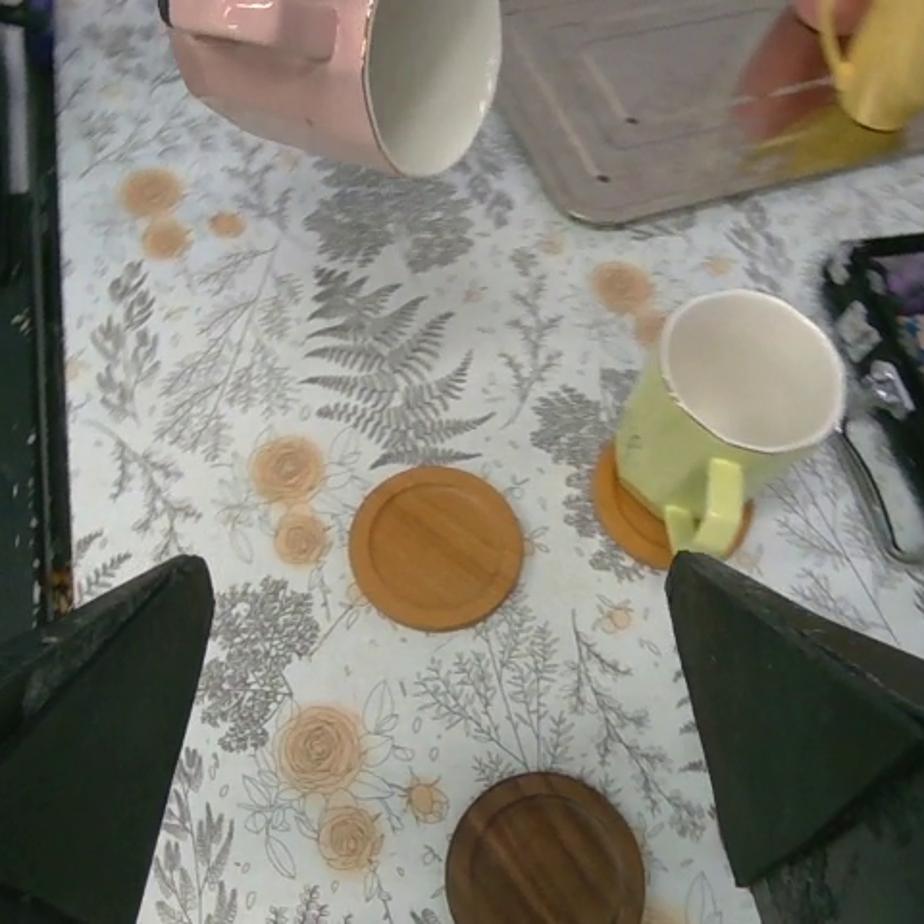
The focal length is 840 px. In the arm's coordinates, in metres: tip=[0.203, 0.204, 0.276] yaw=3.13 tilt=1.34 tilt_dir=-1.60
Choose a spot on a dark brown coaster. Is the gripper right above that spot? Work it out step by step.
Dark brown coaster: at (545, 861)
Going straight down, the gripper lands at: (396, 767)
Error right in the image ≈ 0.068 m
Error up in the image ≈ -0.040 m
Image right, in the arm's axes = (cos(yaw), sin(yaw)) = (cos(3.13), sin(3.13)) = (-1.000, 0.012)
Image up, in the arm's axes = (-sin(yaw), cos(yaw)) = (-0.012, -1.000)
Move = error right * image right + error up * image up = 0.068 * (-1.000, 0.012) + (-0.040) * (-0.012, -1.000) = (-0.068, 0.041) m
New position = tip + move = (0.203, 0.204) + (-0.068, 0.041) = (0.135, 0.245) m
Length of the move = sqrt((-0.068)^2 + 0.041^2) = 0.079 m
Lined up (within 0.02 m)? 0.079 >= 0.02, so no
